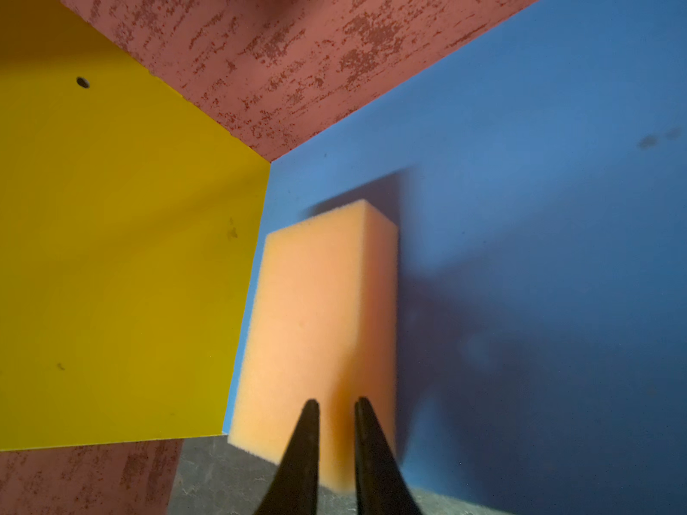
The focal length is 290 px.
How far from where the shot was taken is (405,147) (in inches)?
6.54

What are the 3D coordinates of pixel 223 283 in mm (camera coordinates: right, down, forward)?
(-85, 17, 200)

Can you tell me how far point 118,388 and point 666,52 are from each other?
26.5cm

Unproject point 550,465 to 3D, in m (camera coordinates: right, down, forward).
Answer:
(0.061, 0.058, 0.091)

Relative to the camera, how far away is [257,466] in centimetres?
33.9

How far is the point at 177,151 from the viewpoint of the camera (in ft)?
0.62

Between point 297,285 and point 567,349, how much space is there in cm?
10.0

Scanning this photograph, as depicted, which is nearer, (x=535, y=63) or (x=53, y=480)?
(x=535, y=63)

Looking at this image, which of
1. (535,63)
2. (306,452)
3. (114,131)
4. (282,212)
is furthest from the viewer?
(282,212)

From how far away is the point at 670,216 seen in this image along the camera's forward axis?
0.09 meters

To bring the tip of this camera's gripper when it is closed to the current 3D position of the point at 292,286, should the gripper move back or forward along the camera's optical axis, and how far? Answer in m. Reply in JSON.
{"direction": "forward", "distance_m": 0.039}

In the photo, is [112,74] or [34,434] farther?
[112,74]

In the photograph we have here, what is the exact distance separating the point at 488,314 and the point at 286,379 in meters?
0.08

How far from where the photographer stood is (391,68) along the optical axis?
305mm

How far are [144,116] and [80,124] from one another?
3.5 centimetres

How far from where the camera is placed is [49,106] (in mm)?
137

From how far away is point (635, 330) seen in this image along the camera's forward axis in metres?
0.09

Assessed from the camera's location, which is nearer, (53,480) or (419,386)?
(419,386)

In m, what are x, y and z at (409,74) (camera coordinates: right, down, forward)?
(0.070, -0.184, 0.310)

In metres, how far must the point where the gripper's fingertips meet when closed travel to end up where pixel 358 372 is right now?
0.02

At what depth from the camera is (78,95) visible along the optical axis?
148mm

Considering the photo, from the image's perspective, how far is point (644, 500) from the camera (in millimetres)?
79

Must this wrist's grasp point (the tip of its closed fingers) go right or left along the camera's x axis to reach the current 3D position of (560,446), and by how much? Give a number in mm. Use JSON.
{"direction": "right", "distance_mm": 70}

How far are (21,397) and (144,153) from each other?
0.13 meters

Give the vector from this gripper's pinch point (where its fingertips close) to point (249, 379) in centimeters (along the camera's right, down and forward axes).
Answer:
(-3.8, 0.3, 3.6)

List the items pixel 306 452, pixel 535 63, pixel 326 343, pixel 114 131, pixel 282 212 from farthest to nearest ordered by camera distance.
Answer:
pixel 282 212 > pixel 114 131 > pixel 535 63 > pixel 326 343 > pixel 306 452

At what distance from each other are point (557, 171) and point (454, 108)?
0.06 m
